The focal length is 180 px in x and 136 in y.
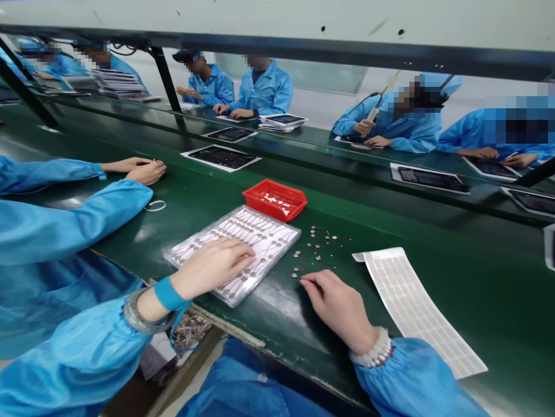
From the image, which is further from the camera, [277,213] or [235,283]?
[277,213]

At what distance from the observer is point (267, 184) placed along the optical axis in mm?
508

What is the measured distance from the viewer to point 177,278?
8.89 inches

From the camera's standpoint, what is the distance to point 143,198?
1.545 ft

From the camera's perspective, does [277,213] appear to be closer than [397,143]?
Yes

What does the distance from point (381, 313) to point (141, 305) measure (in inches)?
14.50

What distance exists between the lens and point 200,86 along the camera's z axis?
1481mm

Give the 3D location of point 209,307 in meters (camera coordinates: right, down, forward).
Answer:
(-0.114, 0.219, 0.303)

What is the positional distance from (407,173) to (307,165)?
457mm

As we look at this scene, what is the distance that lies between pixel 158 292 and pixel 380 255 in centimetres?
38.4

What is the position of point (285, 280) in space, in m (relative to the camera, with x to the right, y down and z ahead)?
(0.015, 0.180, 0.343)

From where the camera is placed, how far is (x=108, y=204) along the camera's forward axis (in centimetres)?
40.2

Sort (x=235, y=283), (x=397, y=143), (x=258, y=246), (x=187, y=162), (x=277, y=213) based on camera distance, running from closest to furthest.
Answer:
(x=235, y=283), (x=258, y=246), (x=277, y=213), (x=187, y=162), (x=397, y=143)

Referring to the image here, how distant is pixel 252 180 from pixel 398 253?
19.58 inches

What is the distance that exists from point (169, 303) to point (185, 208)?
0.347m

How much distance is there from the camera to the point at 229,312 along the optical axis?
0.300 meters

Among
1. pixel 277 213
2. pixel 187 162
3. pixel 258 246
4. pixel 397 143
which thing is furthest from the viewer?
pixel 397 143

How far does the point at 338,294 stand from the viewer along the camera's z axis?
0.844ft

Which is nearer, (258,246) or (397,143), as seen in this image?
(258,246)

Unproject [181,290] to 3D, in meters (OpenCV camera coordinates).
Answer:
(-0.115, 0.129, 0.216)

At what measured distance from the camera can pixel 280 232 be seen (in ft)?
1.280

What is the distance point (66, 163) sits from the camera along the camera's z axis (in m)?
0.508

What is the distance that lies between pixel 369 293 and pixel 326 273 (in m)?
0.126
